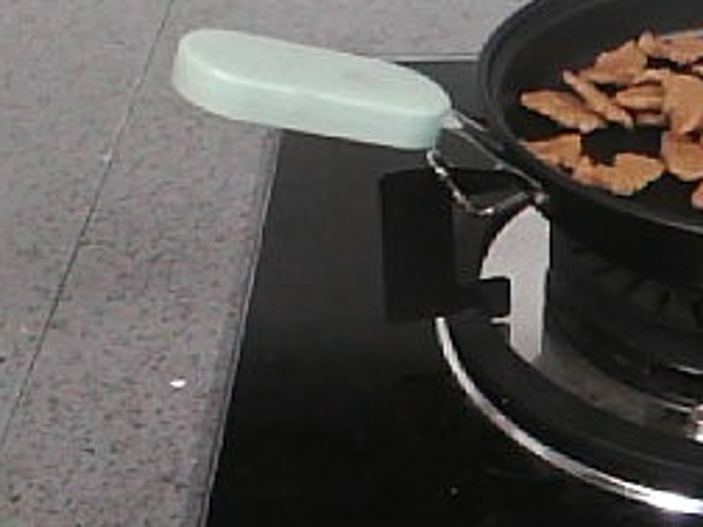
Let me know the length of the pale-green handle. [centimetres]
The overall length of the pale-green handle works out to 6.2 cm.
